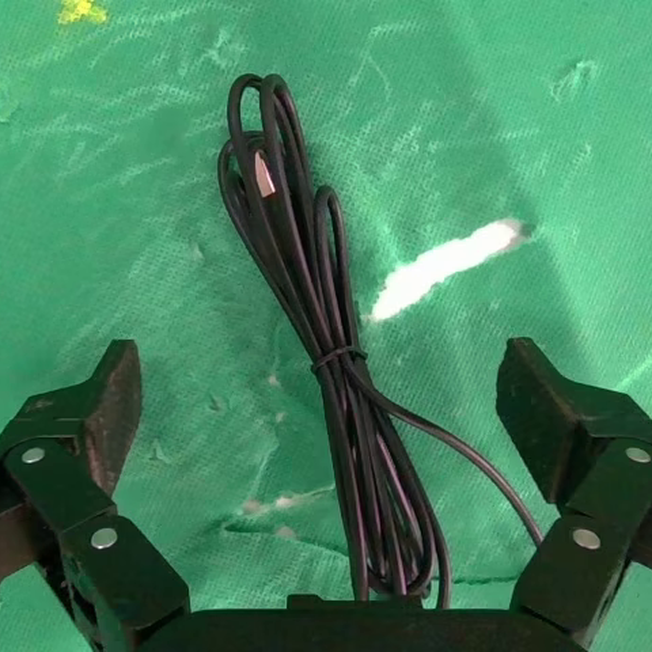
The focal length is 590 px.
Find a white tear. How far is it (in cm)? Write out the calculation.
Position in the image: (499, 237)
Opposite edges: (375, 303), (519, 221)
Size in pixels = sqrt((519 - 375)^2 + (303 - 221)^2) = 166 px
Physical size: about 4.6 cm
Depth = focal length * physical size / size in pixels = 590 * 4.6 / 166 = 16.3 cm
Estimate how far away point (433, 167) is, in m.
0.161
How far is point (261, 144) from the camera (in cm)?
15.3
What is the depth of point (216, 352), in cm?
16.1
